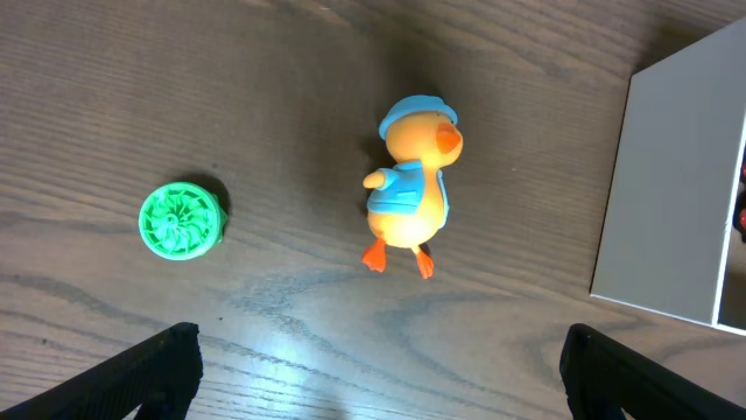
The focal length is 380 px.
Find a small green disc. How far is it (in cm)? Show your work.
Pixel: (182, 215)
Edges: (149, 246), (212, 195)
Apparent span = √((212 − 149)² + (246 − 195)²) = 81 px
True span ≈ 5.3 cm
Distance = focal length × true span / apparent span = 380 × 5.3 / 81 = 24.9 cm
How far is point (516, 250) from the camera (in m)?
0.30
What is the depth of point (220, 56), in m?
0.28
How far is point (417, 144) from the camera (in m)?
0.24
